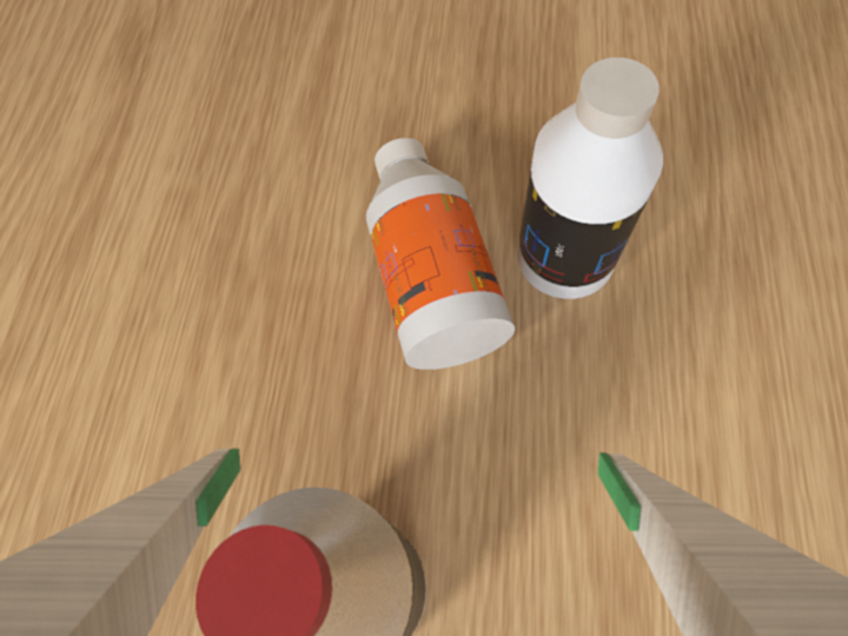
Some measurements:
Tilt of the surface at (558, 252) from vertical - 0°
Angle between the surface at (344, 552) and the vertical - 28°
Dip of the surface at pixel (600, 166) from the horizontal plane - 60°
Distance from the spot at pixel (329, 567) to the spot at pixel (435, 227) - 19.0 centimeters
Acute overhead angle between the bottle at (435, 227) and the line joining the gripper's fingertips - 74°
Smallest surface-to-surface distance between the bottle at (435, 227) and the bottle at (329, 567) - 7.7 centimeters
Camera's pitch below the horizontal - 66°
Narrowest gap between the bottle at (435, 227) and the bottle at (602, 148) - 2.2 centimeters
